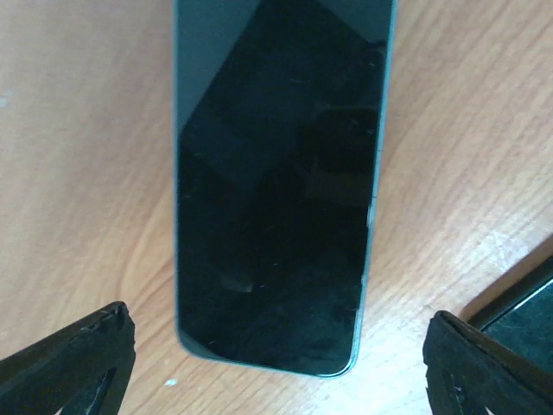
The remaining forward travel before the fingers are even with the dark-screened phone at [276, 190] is 0.036 meters.
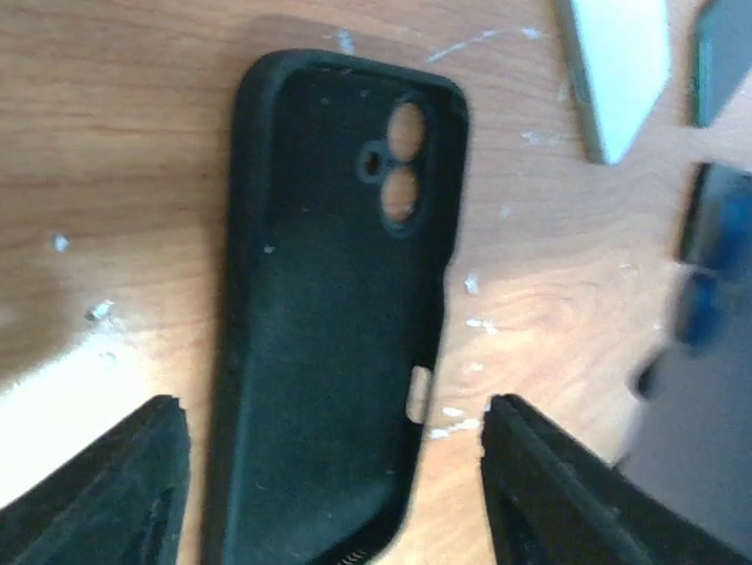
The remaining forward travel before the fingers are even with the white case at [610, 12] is 0.160 meters.
